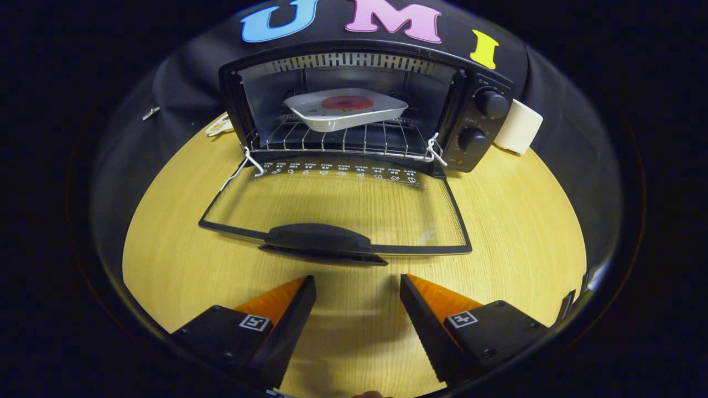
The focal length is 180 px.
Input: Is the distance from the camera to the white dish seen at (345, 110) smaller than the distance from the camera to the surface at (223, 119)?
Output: Yes
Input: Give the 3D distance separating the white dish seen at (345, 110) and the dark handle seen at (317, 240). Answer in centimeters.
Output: 17.1 centimeters
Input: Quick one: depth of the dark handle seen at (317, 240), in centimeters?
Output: 13.2 centimeters
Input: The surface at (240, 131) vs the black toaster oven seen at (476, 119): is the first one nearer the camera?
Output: No
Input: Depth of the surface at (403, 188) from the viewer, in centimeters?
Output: 22.2 centimeters
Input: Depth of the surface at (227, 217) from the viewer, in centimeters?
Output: 18.1 centimeters
